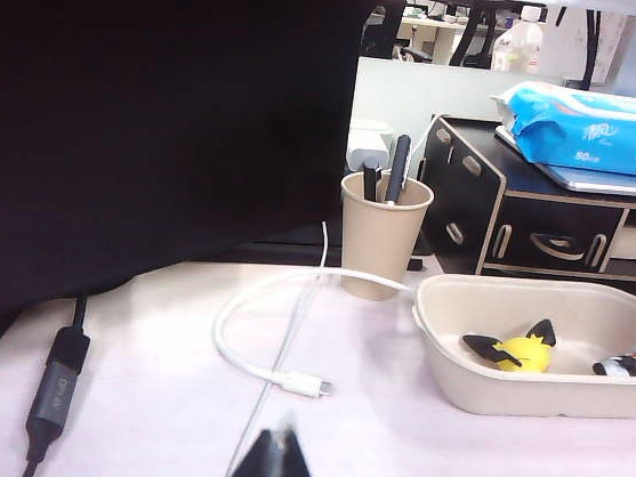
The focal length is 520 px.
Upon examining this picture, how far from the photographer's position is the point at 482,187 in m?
0.422

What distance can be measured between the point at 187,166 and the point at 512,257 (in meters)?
0.264

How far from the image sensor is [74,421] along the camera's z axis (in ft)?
0.993

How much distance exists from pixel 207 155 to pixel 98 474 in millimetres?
201

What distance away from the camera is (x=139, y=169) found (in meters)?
0.331

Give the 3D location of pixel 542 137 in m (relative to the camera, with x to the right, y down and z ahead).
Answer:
(0.185, -0.083, 0.424)

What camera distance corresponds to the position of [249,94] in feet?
1.156

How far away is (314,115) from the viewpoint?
1.299 feet

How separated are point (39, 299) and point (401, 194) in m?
0.287

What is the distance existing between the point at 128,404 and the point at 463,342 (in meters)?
0.241

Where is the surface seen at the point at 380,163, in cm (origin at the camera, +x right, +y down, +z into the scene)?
(6.7, -7.9, 54.7)

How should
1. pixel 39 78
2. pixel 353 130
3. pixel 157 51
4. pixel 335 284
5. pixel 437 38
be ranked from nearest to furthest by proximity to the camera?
pixel 39 78
pixel 157 51
pixel 335 284
pixel 353 130
pixel 437 38

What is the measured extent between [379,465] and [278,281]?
199 mm

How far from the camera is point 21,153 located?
28.4 cm

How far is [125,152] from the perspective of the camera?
319mm

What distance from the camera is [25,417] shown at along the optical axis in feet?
0.991

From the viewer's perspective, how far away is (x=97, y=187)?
12.61 inches

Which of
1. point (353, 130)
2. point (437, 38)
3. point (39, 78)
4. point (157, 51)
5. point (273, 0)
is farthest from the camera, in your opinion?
point (437, 38)

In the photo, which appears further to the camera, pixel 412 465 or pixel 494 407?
pixel 494 407

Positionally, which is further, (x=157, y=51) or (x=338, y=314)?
(x=338, y=314)

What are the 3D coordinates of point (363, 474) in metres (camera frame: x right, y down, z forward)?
(0.025, 0.131, 0.288)

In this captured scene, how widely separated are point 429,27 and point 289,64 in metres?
2.883

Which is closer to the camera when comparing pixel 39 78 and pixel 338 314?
pixel 39 78
